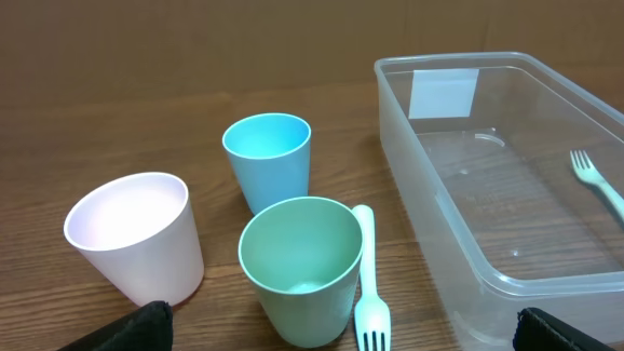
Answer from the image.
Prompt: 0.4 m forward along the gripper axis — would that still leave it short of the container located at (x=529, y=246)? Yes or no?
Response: no

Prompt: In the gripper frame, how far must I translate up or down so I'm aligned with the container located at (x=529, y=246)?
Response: down by 0.106 m

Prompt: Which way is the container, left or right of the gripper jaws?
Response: right

